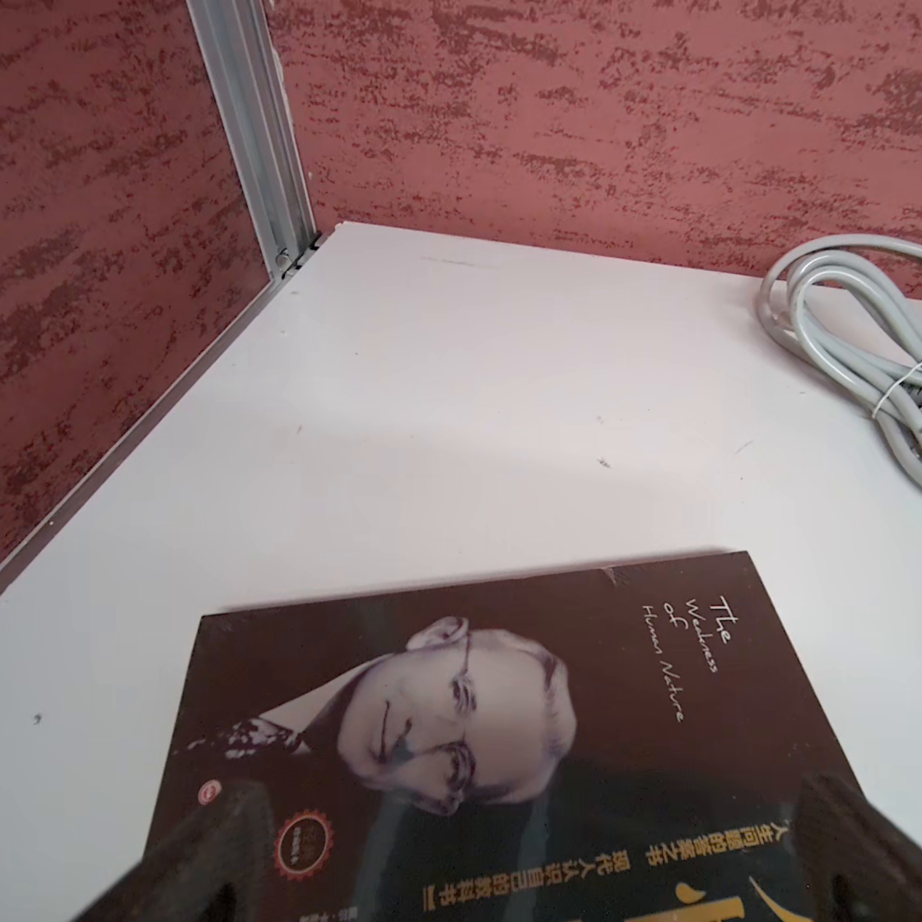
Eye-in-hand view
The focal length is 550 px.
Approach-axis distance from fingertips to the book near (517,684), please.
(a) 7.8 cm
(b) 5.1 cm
(a) 7.8 cm
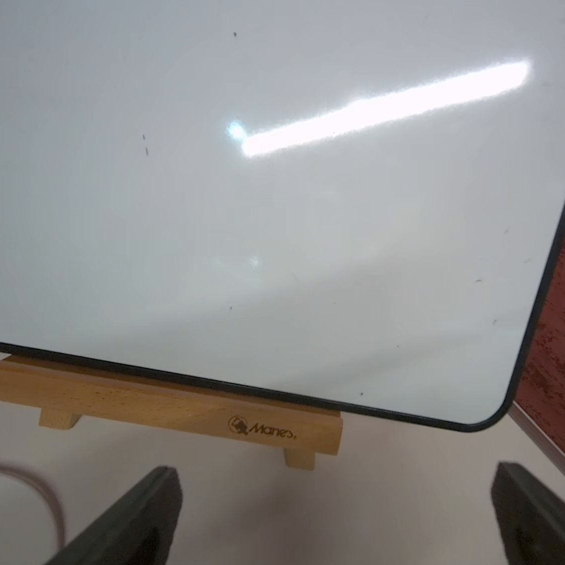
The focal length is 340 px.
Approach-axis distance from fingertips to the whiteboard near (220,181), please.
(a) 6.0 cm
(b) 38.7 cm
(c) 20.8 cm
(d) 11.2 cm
(d) 11.2 cm
